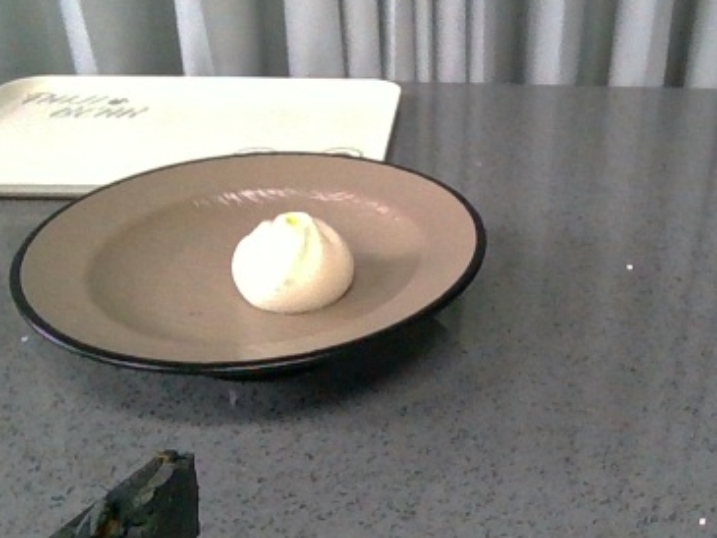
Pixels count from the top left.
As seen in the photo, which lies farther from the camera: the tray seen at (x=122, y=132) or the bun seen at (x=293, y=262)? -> the tray
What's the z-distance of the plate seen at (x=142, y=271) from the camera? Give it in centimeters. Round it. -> roughly 41 cm
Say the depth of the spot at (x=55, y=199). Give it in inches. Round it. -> roughly 22 in
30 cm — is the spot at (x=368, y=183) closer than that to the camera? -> nope
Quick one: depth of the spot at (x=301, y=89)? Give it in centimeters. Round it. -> roughly 77 cm
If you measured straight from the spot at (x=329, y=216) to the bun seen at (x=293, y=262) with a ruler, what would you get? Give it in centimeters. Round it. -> roughly 10 cm
